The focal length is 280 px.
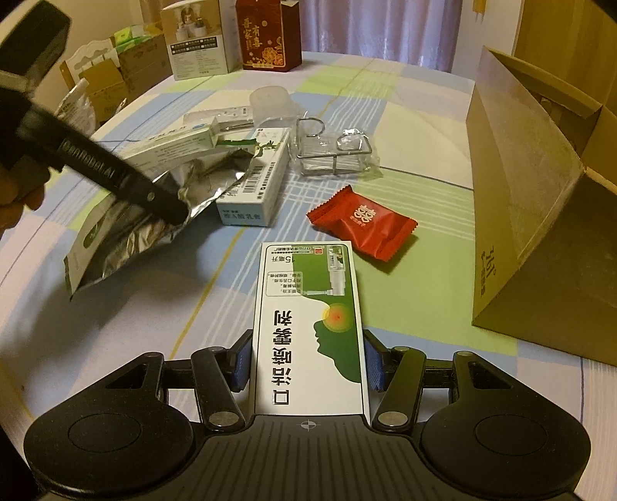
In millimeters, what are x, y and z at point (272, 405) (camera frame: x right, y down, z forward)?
(-14, 55, 105)

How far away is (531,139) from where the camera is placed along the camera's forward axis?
11.3 centimetres

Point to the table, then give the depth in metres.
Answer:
(405,92), 0.394 metres

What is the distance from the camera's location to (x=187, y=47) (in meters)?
0.420

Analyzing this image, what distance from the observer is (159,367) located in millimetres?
77

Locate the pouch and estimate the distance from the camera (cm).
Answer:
[127,223], 16.8 cm

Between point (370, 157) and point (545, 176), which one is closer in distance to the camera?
point (545, 176)

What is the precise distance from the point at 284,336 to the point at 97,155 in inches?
5.09

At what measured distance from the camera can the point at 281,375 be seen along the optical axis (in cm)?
11.2

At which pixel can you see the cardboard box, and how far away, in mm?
[540, 215], 101 mm

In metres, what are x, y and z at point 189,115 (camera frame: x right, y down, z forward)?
(-0.157, -0.202, 0.326)

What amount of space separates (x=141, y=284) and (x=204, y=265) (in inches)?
2.15

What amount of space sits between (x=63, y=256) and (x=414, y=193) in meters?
0.356

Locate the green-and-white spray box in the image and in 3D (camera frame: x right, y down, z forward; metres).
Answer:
(308, 328), at (0.001, 0.027, 0.125)

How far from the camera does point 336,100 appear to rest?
368mm

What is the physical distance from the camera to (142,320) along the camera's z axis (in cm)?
18.0

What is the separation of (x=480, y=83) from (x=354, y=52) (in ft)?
4.158

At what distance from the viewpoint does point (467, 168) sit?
0.893 ft

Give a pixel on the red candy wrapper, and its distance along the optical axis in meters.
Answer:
[362, 221], 0.206 meters

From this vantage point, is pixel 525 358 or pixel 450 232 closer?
pixel 525 358

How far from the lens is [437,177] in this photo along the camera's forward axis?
10.30 inches

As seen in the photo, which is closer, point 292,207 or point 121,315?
point 121,315
